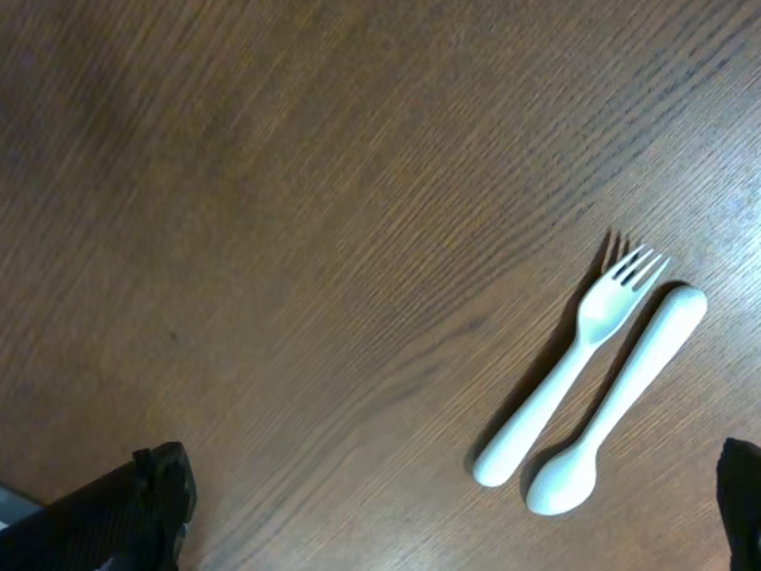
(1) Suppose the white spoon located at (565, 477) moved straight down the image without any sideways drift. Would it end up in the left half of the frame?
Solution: No
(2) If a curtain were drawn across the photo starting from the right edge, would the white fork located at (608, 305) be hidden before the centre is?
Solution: Yes
